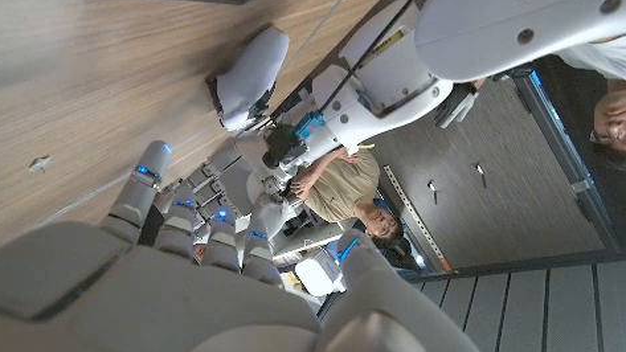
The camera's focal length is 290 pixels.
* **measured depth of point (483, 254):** 192.7 cm
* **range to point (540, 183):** 161.0 cm
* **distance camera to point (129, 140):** 30.5 cm
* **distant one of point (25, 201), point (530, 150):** point (530, 150)
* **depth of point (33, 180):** 23.3 cm
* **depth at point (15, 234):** 29.4 cm
